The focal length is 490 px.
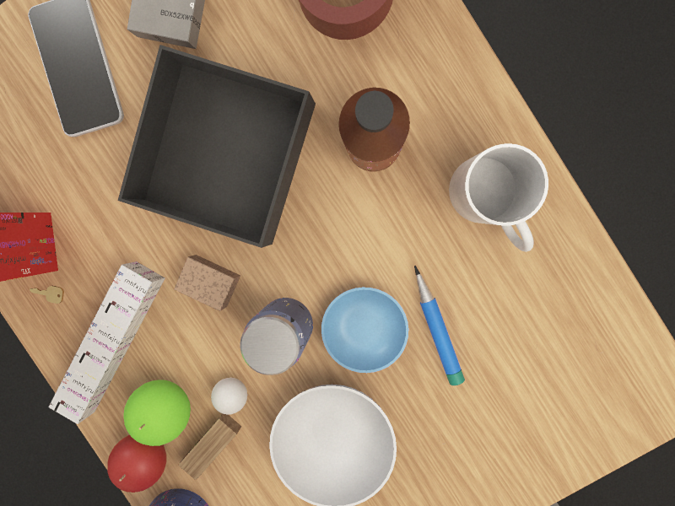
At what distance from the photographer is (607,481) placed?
47.34 inches

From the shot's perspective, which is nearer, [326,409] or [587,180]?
[326,409]

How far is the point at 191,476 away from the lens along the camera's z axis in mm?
602

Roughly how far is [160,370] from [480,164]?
464 mm

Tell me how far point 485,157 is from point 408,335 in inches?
8.89

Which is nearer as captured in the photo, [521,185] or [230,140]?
[521,185]

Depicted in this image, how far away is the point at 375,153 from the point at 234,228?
0.231 meters

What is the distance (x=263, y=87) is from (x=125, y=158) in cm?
19.4

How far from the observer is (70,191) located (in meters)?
0.606

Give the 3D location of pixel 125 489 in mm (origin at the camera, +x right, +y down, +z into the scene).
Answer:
(-248, 277, 573)

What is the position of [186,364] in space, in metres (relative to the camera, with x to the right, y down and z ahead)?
(-0.189, 0.140, 0.614)

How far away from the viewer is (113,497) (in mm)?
1301

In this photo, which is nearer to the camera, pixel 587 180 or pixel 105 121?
pixel 105 121

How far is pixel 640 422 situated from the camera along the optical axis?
57.9cm

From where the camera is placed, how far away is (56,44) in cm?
58.3

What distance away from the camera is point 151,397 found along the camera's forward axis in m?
0.558

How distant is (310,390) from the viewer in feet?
1.817
